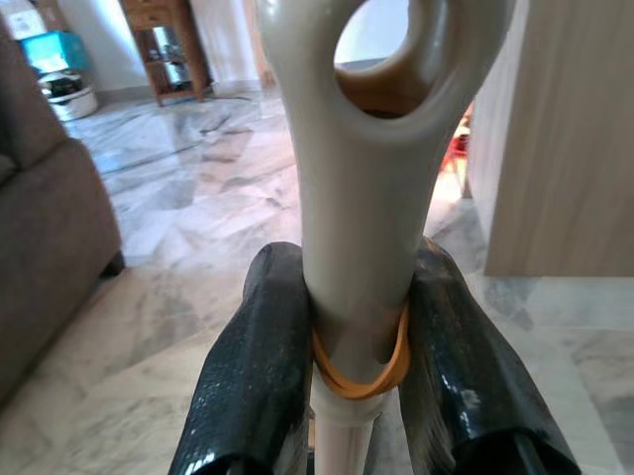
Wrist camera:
In this image, is the surface at 123,411 over 2.3 m away from the camera? Format: JSON
Answer:
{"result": false}
How far into the scene is the surface at 619,317, counting from the camera (metres)? Format: JSON
Answer:
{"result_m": 0.942}
How much distance separates the camera from the surface at 577,251 (metres)? Format: JSON
Answer:
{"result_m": 0.999}
Which one is closer to the lens, the surface at 589,226 or the surface at 351,275, in this image? Format: JSON
Answer:
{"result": "surface at 351,275"}
Along the viewing direction, how far away is the surface at 116,384 (metres)? Format: JSON
Answer:
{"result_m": 1.007}
how far apart the surface at 599,230 and the surface at 123,411
Measure in metres. Format: JSON
Answer:
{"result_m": 1.194}
